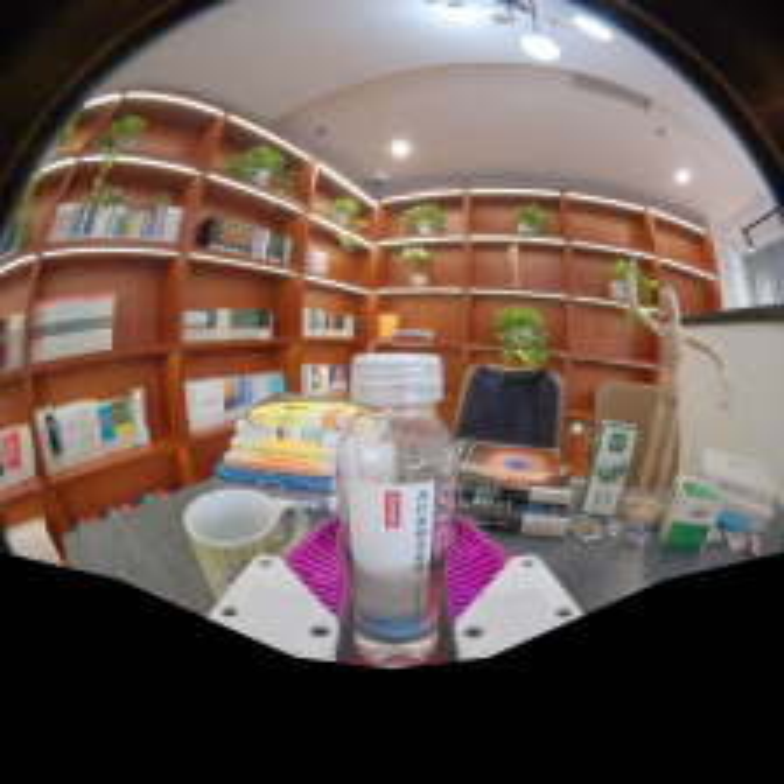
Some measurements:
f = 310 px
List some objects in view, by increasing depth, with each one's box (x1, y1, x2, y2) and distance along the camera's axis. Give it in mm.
white mug: [186, 490, 308, 598], 221 mm
green and white box: [581, 420, 637, 514], 328 mm
yellow book: [248, 402, 357, 427], 451 mm
black chair: [452, 364, 567, 448], 996 mm
green potted plant: [224, 144, 287, 186], 1198 mm
green potted plant: [609, 259, 658, 329], 1616 mm
green potted plant: [514, 203, 550, 238], 1948 mm
green potted plant: [494, 304, 550, 368], 2040 mm
green potted plant: [329, 196, 360, 224], 2061 mm
green potted plant: [399, 203, 448, 234], 2202 mm
green potted plant: [392, 245, 434, 284], 2327 mm
wooden bookshelf: [0, 91, 721, 553], 2434 mm
yellow book: [378, 315, 402, 340], 2577 mm

